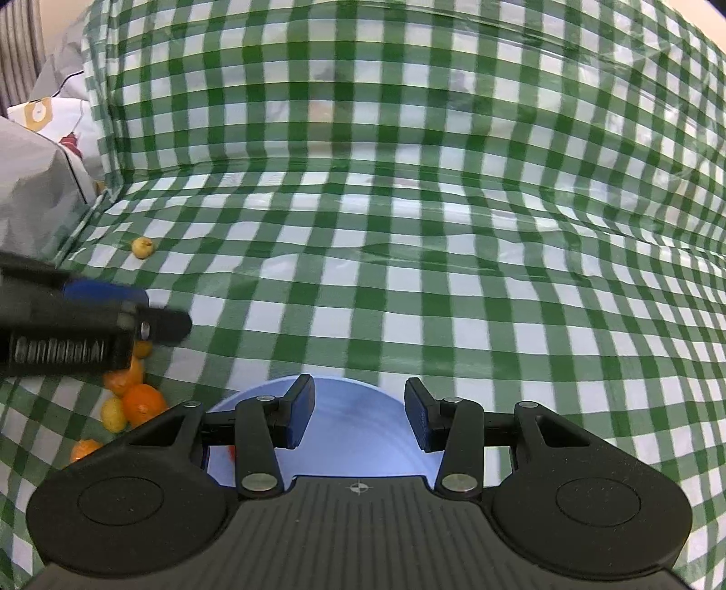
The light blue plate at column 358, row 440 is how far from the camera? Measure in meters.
That's 0.20 m.
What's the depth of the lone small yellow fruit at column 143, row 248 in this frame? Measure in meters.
0.32 m.
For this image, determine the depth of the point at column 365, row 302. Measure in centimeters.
Looks like 29 cm.
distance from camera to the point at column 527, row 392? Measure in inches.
9 in, roughly.
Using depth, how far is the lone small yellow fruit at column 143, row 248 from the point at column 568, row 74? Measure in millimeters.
Approximately 578 mm.
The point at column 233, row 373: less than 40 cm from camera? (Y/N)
Y
